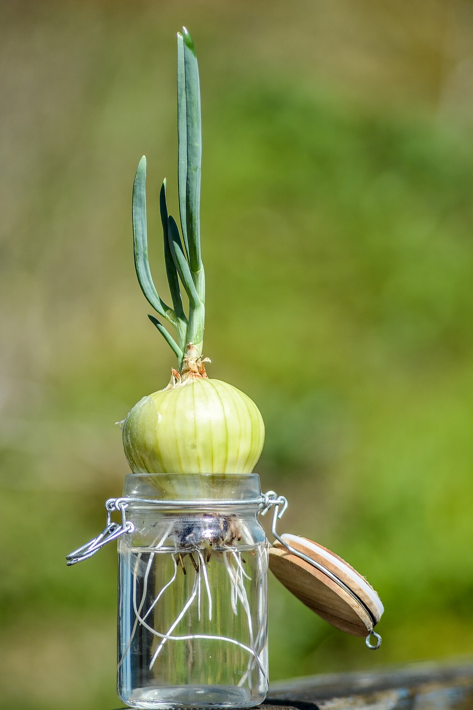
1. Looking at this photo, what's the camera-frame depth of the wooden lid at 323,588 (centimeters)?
The wooden lid at 323,588 sits about 53.0 cm away.
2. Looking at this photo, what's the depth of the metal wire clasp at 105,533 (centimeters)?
The metal wire clasp at 105,533 sits about 53.7 cm away.
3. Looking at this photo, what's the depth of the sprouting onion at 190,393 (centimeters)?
The sprouting onion at 190,393 sits about 51.4 cm away.
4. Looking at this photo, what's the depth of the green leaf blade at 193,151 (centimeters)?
The green leaf blade at 193,151 sits about 53.3 cm away.
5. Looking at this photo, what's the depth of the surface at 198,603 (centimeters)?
The surface at 198,603 sits about 52.9 cm away.
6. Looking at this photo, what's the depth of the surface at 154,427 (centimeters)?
The surface at 154,427 sits about 50.9 cm away.
